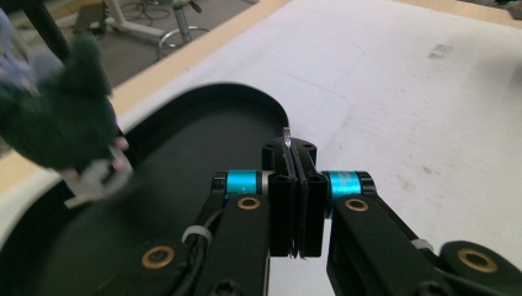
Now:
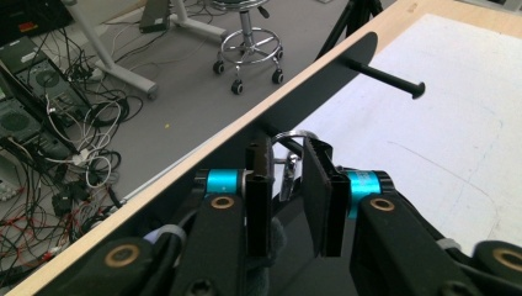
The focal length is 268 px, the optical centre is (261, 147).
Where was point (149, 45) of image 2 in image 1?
hidden
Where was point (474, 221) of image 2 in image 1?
[333, 116]
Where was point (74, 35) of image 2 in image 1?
out of view
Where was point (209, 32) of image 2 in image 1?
[149, 34]
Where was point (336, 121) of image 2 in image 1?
[231, 60]
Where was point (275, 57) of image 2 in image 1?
hidden
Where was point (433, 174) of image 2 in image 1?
[306, 89]
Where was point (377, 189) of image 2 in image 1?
on the gripper
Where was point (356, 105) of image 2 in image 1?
[249, 48]
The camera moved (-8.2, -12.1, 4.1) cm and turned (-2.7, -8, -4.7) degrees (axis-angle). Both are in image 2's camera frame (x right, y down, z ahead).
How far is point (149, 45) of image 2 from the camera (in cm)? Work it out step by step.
Same point in image 1: hidden, so can't triangulate
Depth by eye ≈ 179.2 cm
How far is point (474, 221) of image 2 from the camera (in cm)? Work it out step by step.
Same point in image 1: (333, 116)
Lens distortion: small
With the camera's turn undone = (333, 116) rotated by (2.7, 8, 4.7) degrees = (379, 109)
Disparity in y = 109 - 221 = -112 px
Pixels from centre = 109 - 147 = -38 px
Depth = (focal length * move down - pixels from centre * move ahead) / disparity = (268 * (-12.1) - (-38) * 4.1) / (-112) = (-3242.8 - (-155.8)) / (-112) = -3087 / (-112) = 27.6 cm
